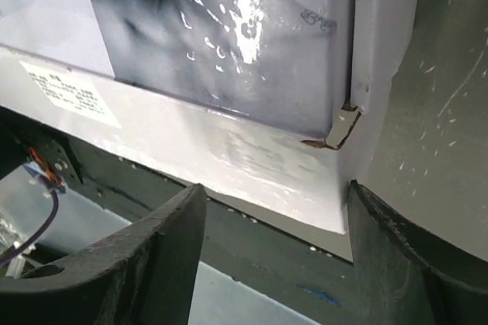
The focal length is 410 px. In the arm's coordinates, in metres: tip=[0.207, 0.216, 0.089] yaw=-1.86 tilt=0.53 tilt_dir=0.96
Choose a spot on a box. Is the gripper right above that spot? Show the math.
Box: at (195, 28)
Going straight down, the gripper lands at: (280, 185)
Error right in the image ~ -0.029 m
Error up in the image ~ 0.056 m
Image right, in the arm's axes = (cos(yaw), sin(yaw)) = (cos(-1.86), sin(-1.86)) = (-0.285, -0.958)
Image up, in the arm's axes = (-sin(yaw), cos(yaw)) = (0.958, -0.285)
Move = error right * image right + error up * image up = -0.029 * (-0.285, -0.958) + 0.056 * (0.958, -0.285) = (0.062, 0.012) m
Goal = tip + move = (0.207, 0.216) + (0.062, 0.012) = (0.269, 0.228) m
Length of the move = sqrt(0.062**2 + 0.012**2) = 0.063 m
Lined up (within 0.02 m)? 0.063 >= 0.02, so no
